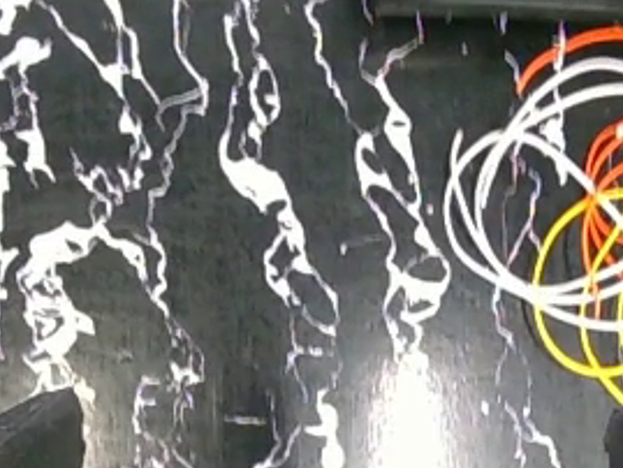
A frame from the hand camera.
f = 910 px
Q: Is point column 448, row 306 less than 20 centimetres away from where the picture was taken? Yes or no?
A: No
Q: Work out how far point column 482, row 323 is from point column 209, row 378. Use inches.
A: 4.4 inches
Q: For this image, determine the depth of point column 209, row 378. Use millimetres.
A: Around 350 millimetres.
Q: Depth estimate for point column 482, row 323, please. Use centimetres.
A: Somewhere near 36.3 centimetres.
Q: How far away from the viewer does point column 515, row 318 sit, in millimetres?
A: Close to 364 millimetres.
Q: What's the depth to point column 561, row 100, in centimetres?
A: Around 38.2 centimetres.
